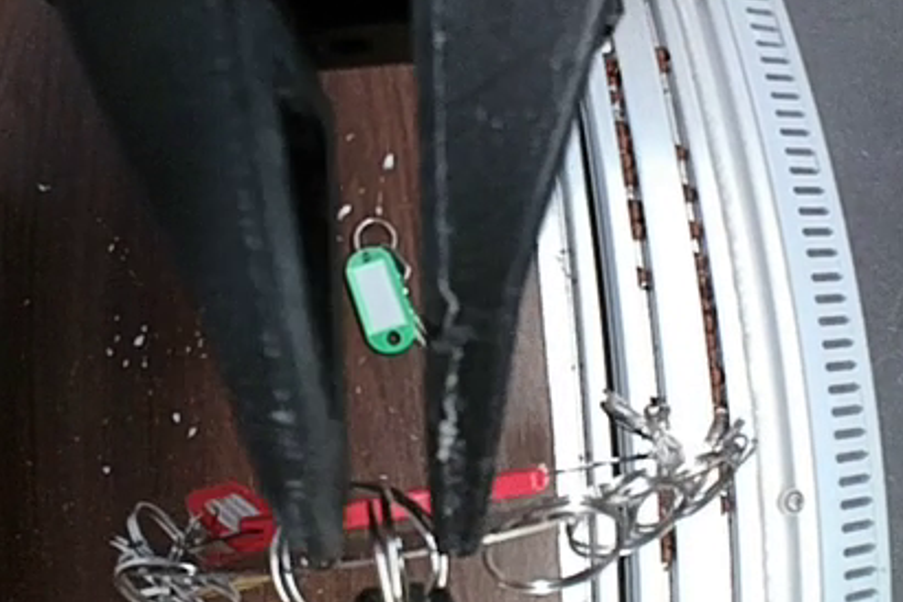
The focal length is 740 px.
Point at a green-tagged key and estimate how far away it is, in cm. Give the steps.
Pixel: (389, 321)
Edges: (363, 250), (401, 353)
Apparent size = sqrt((401 - 363)^2 + (353 - 250)^2) = 110 px
Actual size: about 4.9 cm
Depth = focal length * actual size / apparent size = 740 * 4.9 / 110 = 33.0 cm
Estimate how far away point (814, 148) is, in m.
0.34
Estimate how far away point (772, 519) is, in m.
0.28
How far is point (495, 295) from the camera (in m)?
0.07
